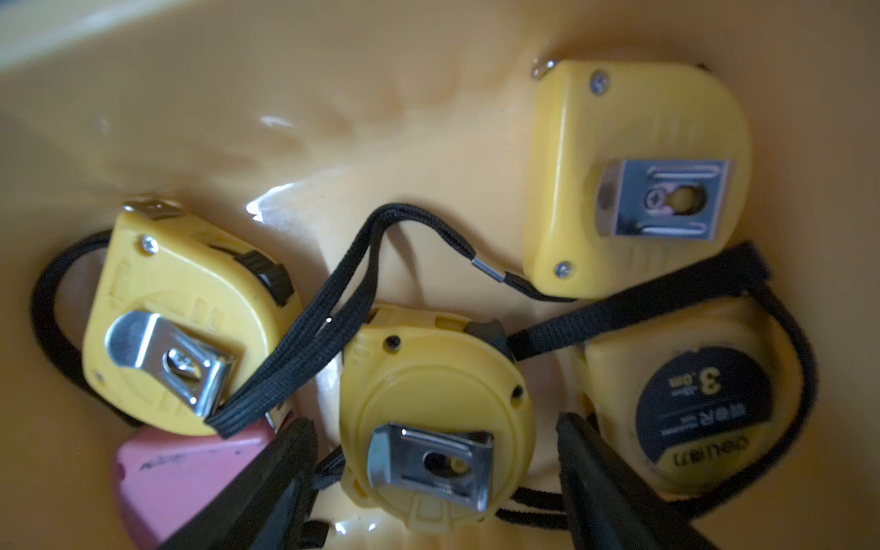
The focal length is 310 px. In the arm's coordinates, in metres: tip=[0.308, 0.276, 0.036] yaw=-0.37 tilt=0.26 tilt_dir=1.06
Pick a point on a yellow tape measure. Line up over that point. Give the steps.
Yellow tape measure: at (428, 371)
Where the gripper would land: (435, 443)
Error right in the picture ≈ -0.003 m
Error up in the picture ≈ 0.026 m
Picture right, in the arm's axes = (cos(yaw), sin(yaw)) = (cos(-0.37), sin(-0.37)) = (0.932, -0.362)
Picture up, in the arm's axes = (-sin(yaw), cos(yaw)) = (0.362, 0.932)
Move = error right * picture right + error up * picture up = -0.003 * (0.932, -0.362) + 0.026 * (0.362, 0.932) = (0.007, 0.025) m
Goal = tip + move = (0.308, 0.276) + (0.007, 0.025) = (0.315, 0.301) m
Length of the move = sqrt(0.007^2 + 0.025^2) = 0.026 m
Already lined up (within 0.02 m)? 0.026 >= 0.02, so no
